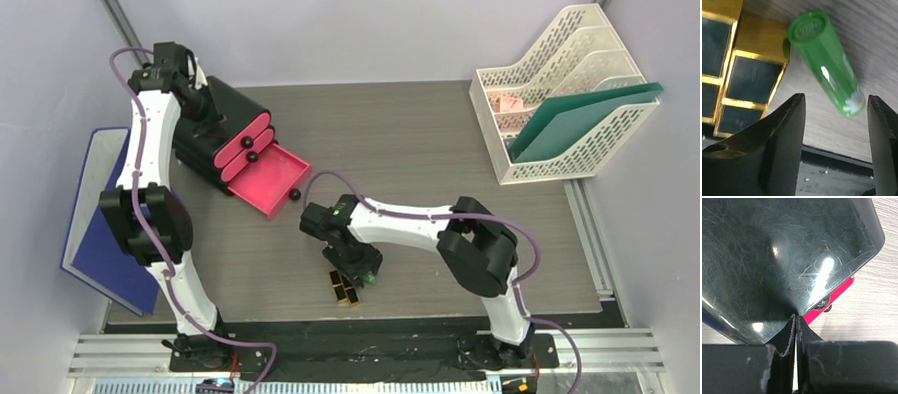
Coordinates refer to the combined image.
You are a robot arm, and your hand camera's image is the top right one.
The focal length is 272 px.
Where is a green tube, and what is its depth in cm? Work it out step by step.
Pixel: (825, 65)
Opposite edges: (812, 72), (846, 56)
Size in pixels = sqrt((846 - 812)^2 + (72 - 56)^2) = 38 px
Actual size ≈ 1.8 cm
Depth = focal length * actual size / size in pixels = 272 * 1.8 / 38 = 12.9 cm
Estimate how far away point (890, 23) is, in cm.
12.9
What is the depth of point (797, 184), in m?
0.297
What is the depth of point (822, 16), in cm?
11.6
